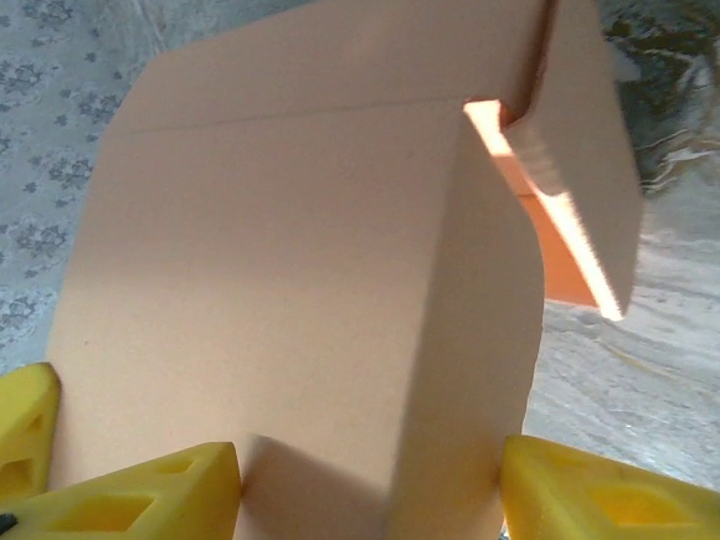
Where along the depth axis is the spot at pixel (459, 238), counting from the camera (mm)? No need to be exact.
77
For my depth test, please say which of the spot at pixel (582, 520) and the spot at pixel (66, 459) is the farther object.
spot at pixel (66, 459)
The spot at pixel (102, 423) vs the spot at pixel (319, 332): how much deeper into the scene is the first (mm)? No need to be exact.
46
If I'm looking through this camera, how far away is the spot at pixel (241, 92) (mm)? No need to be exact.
118
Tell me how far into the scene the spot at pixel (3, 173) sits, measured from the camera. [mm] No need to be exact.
540
